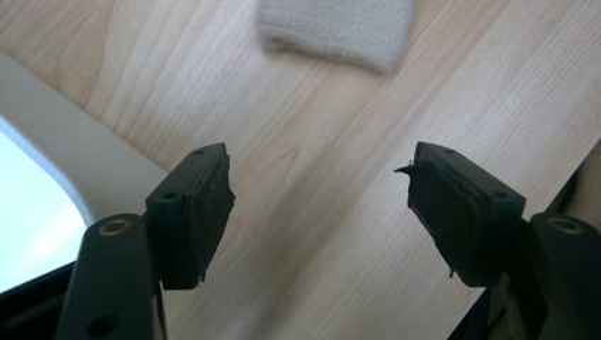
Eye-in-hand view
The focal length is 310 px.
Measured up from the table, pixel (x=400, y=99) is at 0mm.
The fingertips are 53mm off the table.
